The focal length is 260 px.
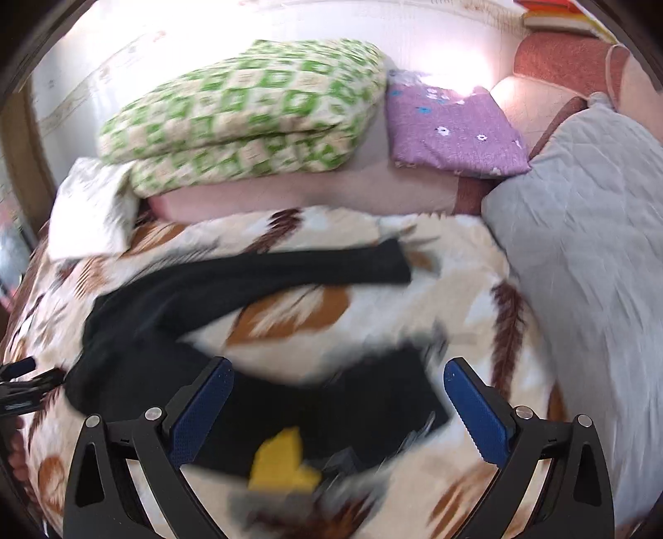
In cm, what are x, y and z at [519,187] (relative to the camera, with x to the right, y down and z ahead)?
(29.7, -16.1, 31.9)

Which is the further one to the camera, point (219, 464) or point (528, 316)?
point (528, 316)

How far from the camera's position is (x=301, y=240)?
1.372ft

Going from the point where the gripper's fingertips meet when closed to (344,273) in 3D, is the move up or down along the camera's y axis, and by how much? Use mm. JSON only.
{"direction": "up", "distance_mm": 53}

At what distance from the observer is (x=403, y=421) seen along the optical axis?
0.20m

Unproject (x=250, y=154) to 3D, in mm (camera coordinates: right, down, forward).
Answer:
(-138, -206, 347)

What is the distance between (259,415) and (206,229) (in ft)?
1.27

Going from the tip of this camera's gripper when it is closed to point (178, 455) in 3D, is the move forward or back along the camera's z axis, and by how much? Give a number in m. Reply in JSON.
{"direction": "back", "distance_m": 0.075}

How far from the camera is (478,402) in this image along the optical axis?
2.92 inches

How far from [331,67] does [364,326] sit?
363mm

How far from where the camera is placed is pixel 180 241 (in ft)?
1.45

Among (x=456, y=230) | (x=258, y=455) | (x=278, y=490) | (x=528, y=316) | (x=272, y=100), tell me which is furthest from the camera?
(x=456, y=230)

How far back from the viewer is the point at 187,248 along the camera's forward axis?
421 mm

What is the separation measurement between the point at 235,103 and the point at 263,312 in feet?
0.94

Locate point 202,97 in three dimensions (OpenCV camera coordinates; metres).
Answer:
(-0.192, -0.265, 0.249)

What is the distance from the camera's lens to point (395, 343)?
0.28m

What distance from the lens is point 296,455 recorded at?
0.20 meters

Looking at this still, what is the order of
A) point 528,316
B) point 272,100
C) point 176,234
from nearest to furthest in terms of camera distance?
point 272,100, point 528,316, point 176,234

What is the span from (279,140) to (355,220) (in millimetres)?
191

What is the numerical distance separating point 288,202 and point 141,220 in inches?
14.83

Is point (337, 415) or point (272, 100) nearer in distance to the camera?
point (337, 415)

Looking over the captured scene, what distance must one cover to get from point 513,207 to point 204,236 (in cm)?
56.0

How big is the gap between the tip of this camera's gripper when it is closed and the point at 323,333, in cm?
16.9

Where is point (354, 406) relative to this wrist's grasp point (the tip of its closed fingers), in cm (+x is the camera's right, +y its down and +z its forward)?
(1.4, 7.2, 8.2)

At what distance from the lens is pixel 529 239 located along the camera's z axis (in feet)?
0.95

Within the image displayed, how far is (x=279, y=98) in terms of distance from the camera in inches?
9.98

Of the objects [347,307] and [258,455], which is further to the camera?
[347,307]
